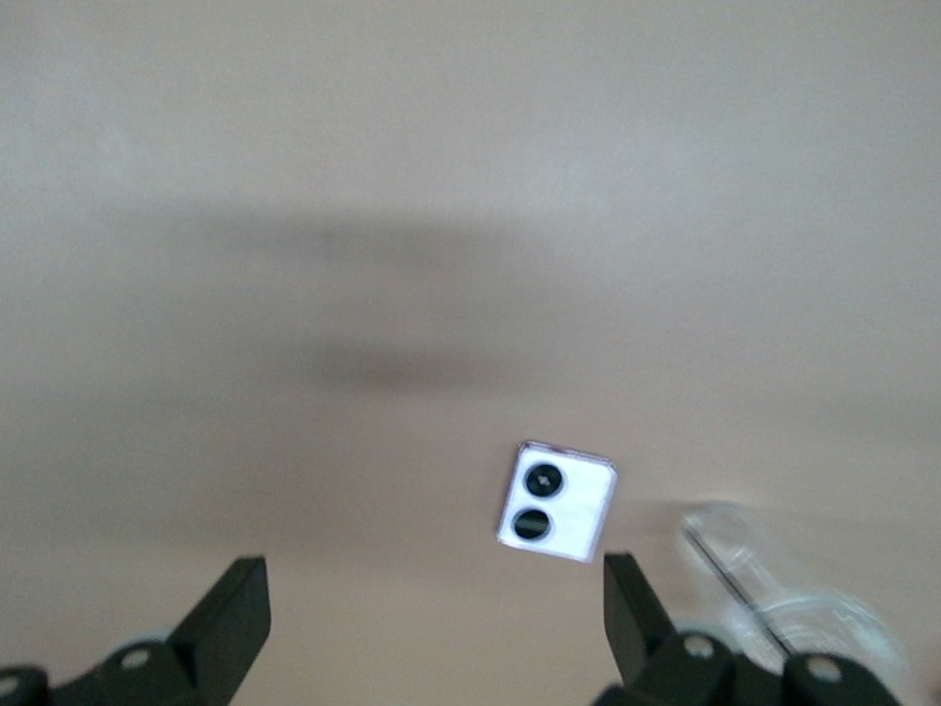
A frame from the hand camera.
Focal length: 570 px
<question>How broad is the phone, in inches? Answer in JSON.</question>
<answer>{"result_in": 3.3}</answer>
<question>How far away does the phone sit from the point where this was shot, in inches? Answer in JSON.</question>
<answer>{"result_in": 17.6}</answer>
